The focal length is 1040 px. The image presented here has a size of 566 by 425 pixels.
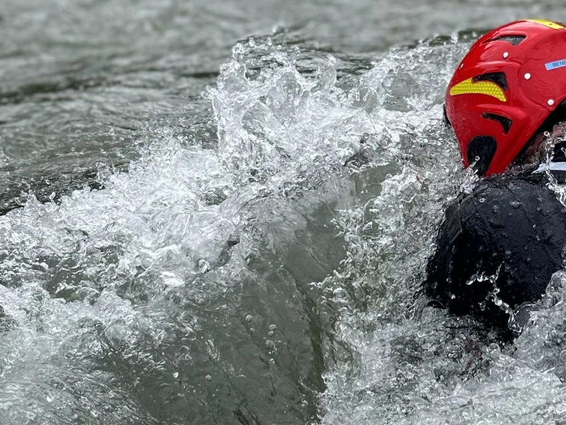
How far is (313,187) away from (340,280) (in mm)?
414

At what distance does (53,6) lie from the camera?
30.3 ft

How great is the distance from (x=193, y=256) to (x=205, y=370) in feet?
1.49

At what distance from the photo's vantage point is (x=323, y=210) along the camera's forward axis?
12.3ft

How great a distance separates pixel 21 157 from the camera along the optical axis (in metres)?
4.89

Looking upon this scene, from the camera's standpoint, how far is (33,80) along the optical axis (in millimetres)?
6500

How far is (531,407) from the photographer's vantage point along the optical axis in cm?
268

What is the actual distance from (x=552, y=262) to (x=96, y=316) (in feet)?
4.76

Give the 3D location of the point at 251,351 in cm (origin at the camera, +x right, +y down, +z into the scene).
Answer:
(-10, 44, 333)

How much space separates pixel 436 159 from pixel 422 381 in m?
1.07

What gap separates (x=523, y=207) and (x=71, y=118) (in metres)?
3.17

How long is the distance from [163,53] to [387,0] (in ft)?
8.76

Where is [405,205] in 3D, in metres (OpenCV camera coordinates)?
(0.44, -0.03, 3.72)

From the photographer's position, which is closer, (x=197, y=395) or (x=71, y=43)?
(x=197, y=395)

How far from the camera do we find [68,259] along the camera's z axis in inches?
143

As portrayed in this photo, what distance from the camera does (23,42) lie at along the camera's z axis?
772cm

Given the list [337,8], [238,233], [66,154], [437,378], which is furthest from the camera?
[337,8]

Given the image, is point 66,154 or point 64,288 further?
point 66,154

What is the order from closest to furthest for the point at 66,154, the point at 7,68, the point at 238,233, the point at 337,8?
the point at 238,233, the point at 66,154, the point at 7,68, the point at 337,8

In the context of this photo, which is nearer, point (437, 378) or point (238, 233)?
point (437, 378)

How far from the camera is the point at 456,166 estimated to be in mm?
3780

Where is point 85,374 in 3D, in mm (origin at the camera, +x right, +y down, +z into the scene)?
(-585, 484, 3187)

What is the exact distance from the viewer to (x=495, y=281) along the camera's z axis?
2.83 m
